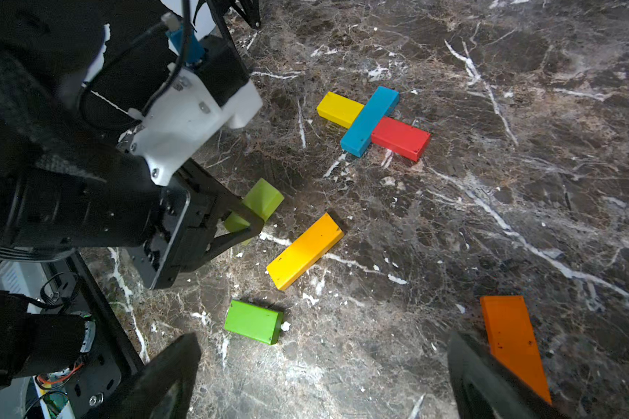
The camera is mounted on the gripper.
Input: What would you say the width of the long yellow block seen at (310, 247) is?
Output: 31 millimeters
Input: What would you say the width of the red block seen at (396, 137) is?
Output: 33 millimeters
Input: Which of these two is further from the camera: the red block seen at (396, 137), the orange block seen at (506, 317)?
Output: The red block
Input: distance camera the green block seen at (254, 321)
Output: 259 millimeters
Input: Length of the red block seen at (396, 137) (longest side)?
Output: 62 millimeters
